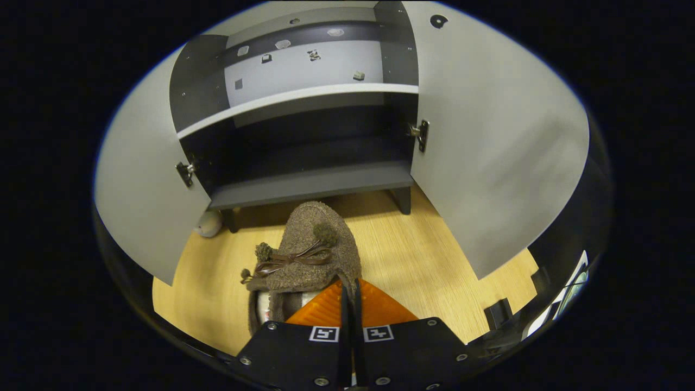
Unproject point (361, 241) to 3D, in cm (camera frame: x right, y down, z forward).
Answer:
(2.9, 10.9, 38.4)

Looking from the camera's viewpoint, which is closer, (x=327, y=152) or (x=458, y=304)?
(x=458, y=304)

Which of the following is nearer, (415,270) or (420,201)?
(415,270)

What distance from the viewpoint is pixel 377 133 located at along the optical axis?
0.574 metres

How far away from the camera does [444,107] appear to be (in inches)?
7.84

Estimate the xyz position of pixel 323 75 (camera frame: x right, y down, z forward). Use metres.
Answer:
(-0.090, -0.503, 0.467)

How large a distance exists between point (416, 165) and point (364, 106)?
1.138 ft

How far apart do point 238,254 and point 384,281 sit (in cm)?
35.7

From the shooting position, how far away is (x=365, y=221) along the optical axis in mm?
429

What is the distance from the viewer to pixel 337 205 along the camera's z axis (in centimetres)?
47.6

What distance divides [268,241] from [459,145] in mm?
456

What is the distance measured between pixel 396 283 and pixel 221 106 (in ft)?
2.484

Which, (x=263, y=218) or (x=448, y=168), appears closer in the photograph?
(x=448, y=168)

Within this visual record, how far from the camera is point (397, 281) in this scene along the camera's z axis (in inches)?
11.73

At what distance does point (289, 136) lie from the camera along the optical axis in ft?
1.803

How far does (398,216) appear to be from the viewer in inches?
17.06

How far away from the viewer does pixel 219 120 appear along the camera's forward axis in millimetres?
253

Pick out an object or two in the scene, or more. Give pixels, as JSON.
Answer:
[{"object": "brown fuzzy shoe", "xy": [309, 255]}]
